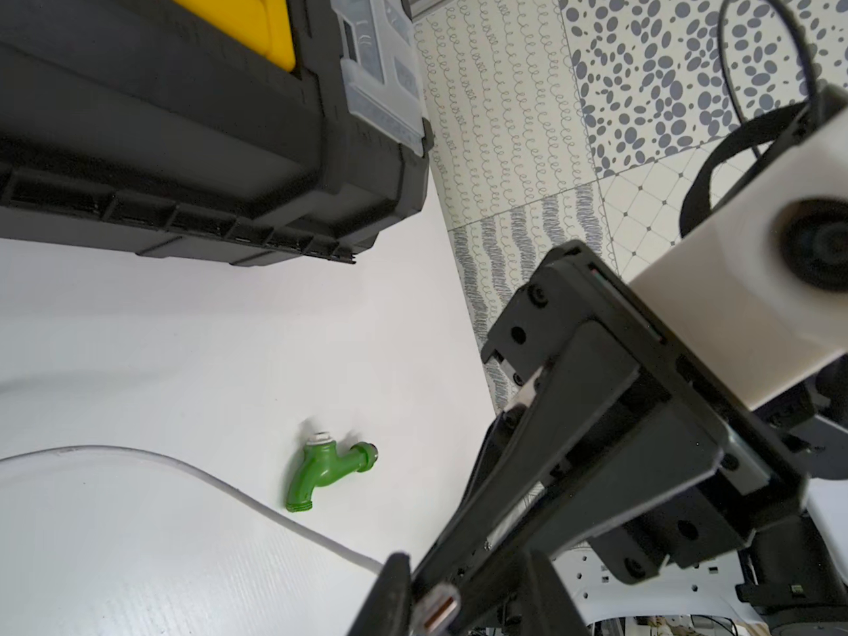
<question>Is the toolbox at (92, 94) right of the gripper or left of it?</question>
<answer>Looks like left.</answer>
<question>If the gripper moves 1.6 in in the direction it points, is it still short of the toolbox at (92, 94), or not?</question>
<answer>Yes.</answer>
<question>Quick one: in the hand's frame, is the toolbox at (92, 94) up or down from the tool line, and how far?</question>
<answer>The gripper should go 3.4 in up.</answer>
